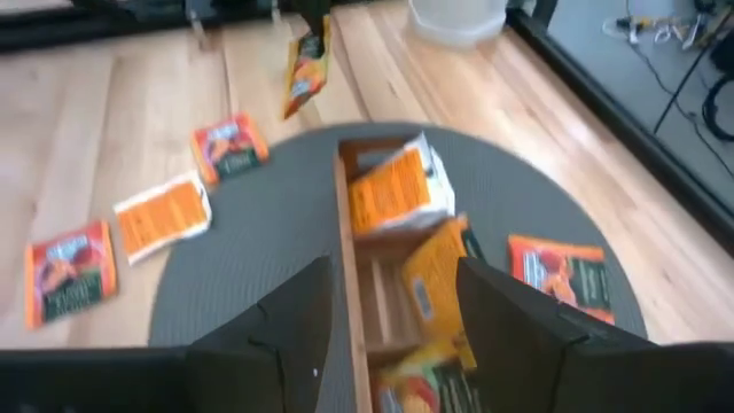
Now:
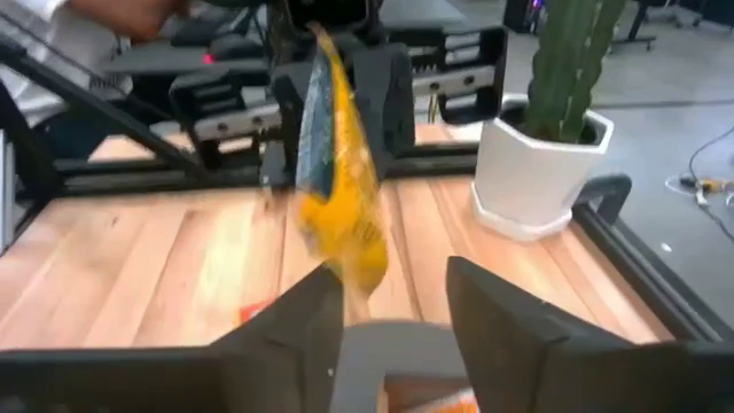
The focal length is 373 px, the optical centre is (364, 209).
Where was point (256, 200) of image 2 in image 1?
[188, 42]
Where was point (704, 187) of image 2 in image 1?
[637, 26]
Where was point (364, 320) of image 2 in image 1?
[315, 126]
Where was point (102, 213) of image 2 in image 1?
[15, 69]
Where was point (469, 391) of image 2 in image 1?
[413, 144]
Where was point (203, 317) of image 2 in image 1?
[160, 144]
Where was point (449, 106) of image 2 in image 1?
out of view
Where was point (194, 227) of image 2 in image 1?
[127, 72]
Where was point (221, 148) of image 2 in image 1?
out of view
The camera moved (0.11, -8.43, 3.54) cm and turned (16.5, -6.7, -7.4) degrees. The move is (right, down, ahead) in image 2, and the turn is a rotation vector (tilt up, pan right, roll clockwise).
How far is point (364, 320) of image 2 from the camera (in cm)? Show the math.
Match in image 1: (315, 126)
Lens distortion: small
Without the rotation = (315, 126) rotated by (-16.5, 6.7, 7.4) degrees = (364, 232)
Disparity in y = 232 - 320 = -88 px
Pixels from centre = 232 - 209 = 23 px
Depth = (focal length * move down - pixels from centre * move ahead) / disparity = (373 * (-8.43) - 23 * 3.54) / (-88) = (-3144.39 - 81.42) / (-88) = -3225.81 / (-88) = 36.7 cm
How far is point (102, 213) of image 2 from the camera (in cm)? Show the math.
Match in image 1: (15, 69)
Lens distortion: small
Without the rotation = (15, 69) rotated by (-16.5, 6.7, 7.4) degrees = (120, 155)
Disparity in y = 155 - 213 = -58 px
Pixels from centre = 155 - 209 = -54 px
Depth = (focal length * move down - pixels from centre * move ahead) / disparity = (373 * (-8.43) - (-54) * 3.54) / (-58) = (-3144.39 - (-191.16)) / (-58) = -2953.23 / (-58) = 50.9 cm
